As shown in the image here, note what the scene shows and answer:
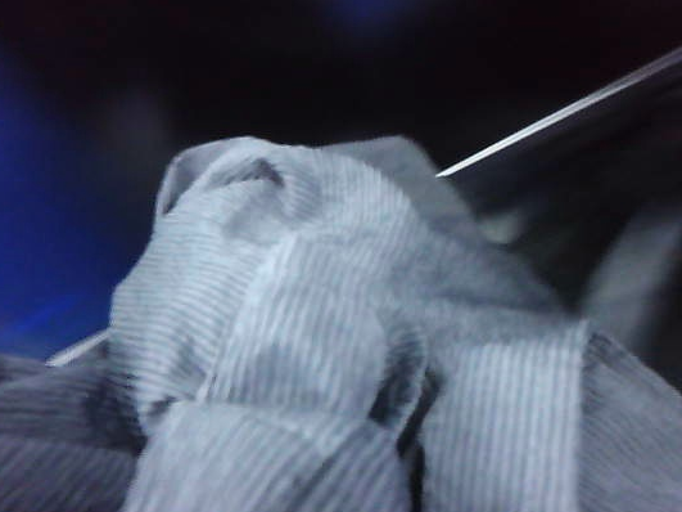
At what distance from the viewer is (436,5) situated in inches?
9.77

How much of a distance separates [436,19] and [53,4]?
14.8 cm

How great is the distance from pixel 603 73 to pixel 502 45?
0.08 meters

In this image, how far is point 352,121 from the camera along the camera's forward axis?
280mm

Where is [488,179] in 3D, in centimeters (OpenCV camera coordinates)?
(8.9, -4.6, 34.8)

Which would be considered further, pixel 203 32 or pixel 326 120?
pixel 326 120

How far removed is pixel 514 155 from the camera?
0.34 metres

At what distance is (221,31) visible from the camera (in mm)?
222

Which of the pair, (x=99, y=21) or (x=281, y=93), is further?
(x=281, y=93)

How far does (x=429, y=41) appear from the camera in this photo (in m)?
0.26

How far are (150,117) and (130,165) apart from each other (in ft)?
0.11

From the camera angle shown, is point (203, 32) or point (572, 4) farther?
point (572, 4)

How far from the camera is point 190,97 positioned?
240 millimetres

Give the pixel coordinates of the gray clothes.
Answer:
(353, 381)

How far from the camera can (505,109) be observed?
1.024 ft

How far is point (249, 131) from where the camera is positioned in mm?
263

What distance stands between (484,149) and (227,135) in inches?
5.92

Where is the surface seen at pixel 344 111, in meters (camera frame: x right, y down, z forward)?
(0.002, -0.068, 0.274)
